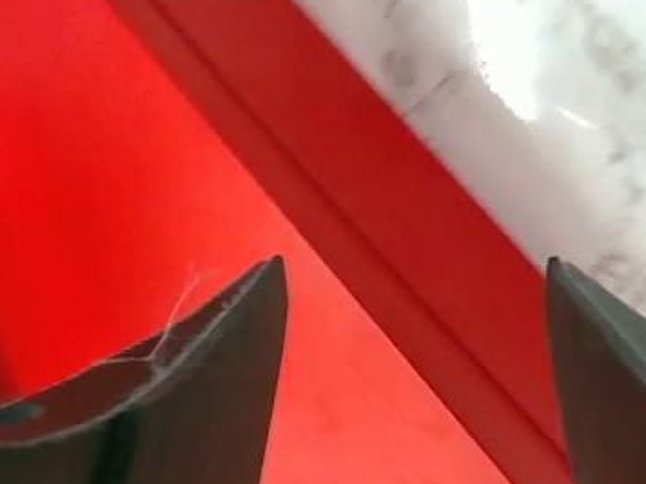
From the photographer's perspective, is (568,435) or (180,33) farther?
(180,33)

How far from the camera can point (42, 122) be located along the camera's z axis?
0.211 m

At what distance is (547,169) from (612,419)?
0.127m

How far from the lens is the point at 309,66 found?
212 millimetres

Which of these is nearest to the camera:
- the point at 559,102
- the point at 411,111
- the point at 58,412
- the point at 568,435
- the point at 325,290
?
the point at 58,412

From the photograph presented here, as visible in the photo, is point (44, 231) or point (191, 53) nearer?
point (191, 53)

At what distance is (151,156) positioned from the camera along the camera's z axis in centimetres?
19.1

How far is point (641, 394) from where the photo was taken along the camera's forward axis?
8.1 centimetres

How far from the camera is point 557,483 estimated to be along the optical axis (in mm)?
171

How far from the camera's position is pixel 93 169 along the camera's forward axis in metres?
0.207

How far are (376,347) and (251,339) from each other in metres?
0.059

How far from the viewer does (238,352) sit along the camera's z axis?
0.371 ft

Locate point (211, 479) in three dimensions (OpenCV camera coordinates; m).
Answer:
(-0.014, 0.031, 0.100)

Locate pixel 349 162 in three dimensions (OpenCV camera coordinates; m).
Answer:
(0.008, -0.022, 0.197)

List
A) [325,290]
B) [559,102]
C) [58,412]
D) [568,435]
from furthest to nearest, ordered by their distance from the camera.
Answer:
[559,102] > [325,290] > [568,435] > [58,412]

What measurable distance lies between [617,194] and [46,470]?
18.0 centimetres

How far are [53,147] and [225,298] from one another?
11.3cm

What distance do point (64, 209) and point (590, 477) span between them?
0.559ft

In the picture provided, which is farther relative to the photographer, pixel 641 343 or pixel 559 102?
pixel 559 102

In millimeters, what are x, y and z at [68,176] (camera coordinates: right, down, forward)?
(-73, -19, 215)

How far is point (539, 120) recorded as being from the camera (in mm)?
203

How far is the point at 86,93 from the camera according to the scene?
0.195 m

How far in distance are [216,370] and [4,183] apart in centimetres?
16.3
